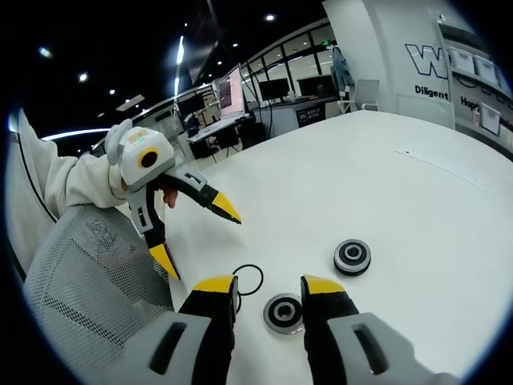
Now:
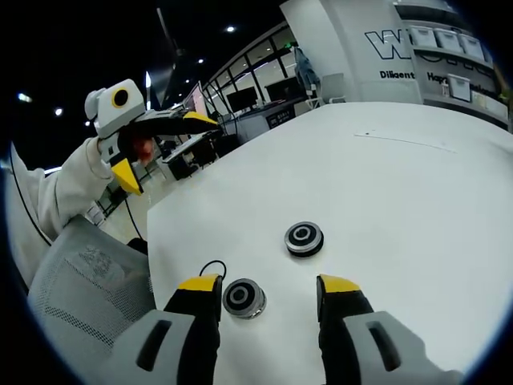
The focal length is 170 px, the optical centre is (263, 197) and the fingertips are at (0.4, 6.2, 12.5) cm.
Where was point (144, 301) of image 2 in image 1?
[151, 283]
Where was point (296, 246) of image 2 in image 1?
[347, 265]
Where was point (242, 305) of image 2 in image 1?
[287, 323]
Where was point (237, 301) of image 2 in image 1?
[282, 317]
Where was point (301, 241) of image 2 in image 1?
[352, 260]
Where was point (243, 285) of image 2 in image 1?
[290, 301]
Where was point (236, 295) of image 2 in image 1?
[280, 311]
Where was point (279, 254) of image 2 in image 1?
[324, 269]
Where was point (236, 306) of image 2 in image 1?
[280, 323]
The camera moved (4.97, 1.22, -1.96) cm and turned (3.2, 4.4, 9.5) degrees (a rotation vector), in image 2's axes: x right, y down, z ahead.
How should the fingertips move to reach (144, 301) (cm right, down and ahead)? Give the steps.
Same point in image 1: (151, 283)
Lens distortion: too large to triangulate
Depth by eye ≈ 19.0 cm
Right of the camera ≈ -19.7 cm
Down from the camera ≈ 17.1 cm
From the fingertips = (right, down, depth) − fingertips = (-19.7, 17.1, 19.0) − (0.4, 6.2, 12.5) = (-20.1, 10.9, 6.5) cm
Would the fingertips close on that exact spot? no
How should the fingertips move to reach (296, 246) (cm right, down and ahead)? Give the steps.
Same point in image 1: (347, 265)
Lens distortion: too large to triangulate
Depth by eye ≈ 17.0 cm
Right of the camera ≈ 3.5 cm
Down from the camera ≈ 5.1 cm
From the fingertips = (right, down, depth) − fingertips = (3.5, 5.1, 17.0) − (0.4, 6.2, 12.5) = (3.1, -1.1, 4.5) cm
Would the fingertips close on that exact spot? no
